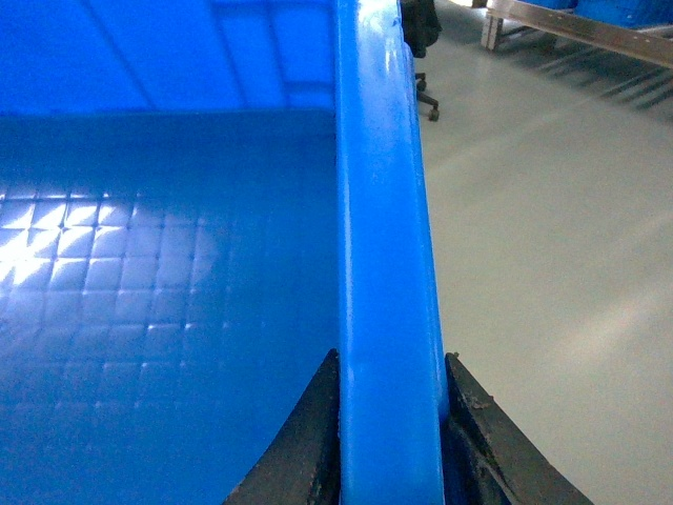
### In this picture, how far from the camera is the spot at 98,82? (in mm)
Approximately 262 millimeters.

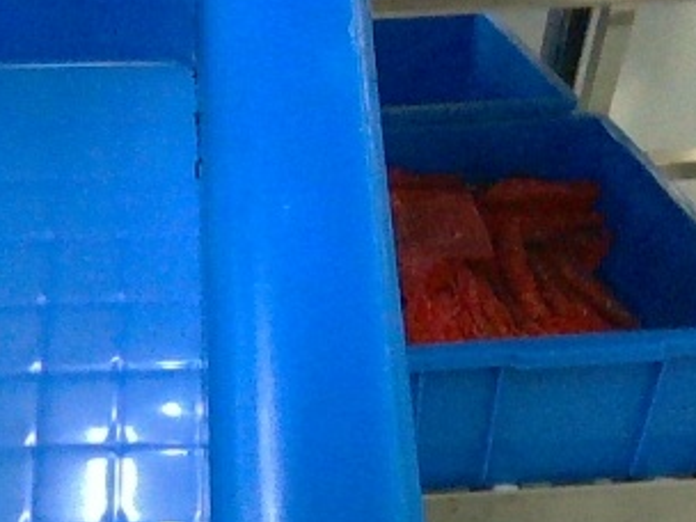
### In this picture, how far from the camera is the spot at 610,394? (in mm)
Approximately 790 millimeters.

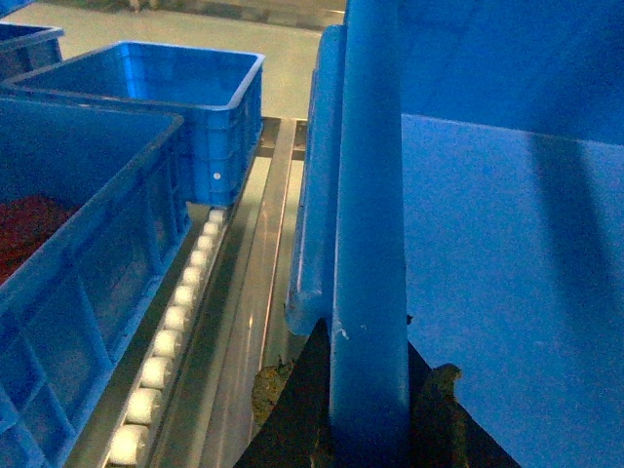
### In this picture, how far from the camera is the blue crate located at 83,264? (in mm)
Approximately 303 millimeters.

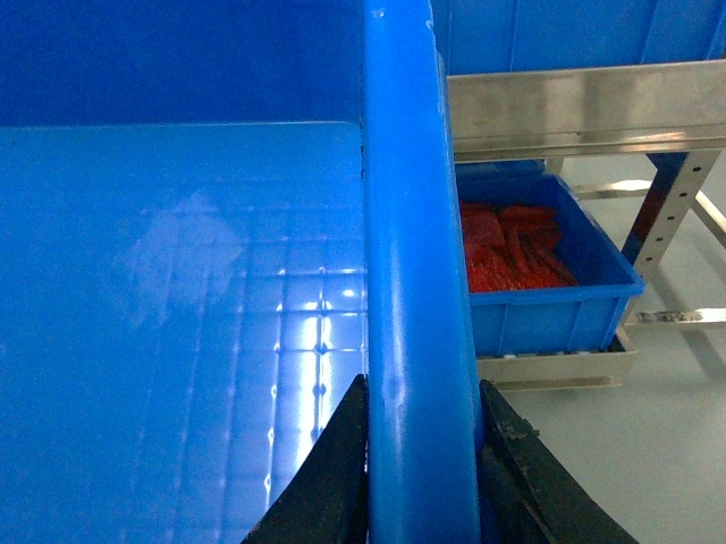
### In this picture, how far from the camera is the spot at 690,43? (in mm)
Approximately 465 millimeters.

